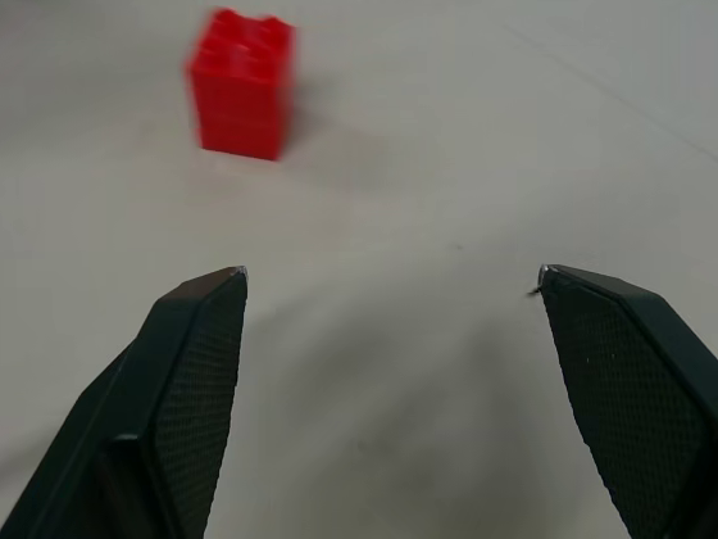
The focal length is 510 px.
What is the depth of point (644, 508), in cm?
6.8
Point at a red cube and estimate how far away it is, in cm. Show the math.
Location: (240, 67)
Edges: (228, 151), (250, 18)
Apparent size = √((250 - 228)² + (151 - 18)²) = 135 px
Actual size ≈ 4.6 cm
Depth = focal length × actual size / apparent size = 510 × 4.6 / 135 = 17.4 cm
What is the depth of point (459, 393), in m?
0.13
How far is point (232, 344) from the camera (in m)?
0.09
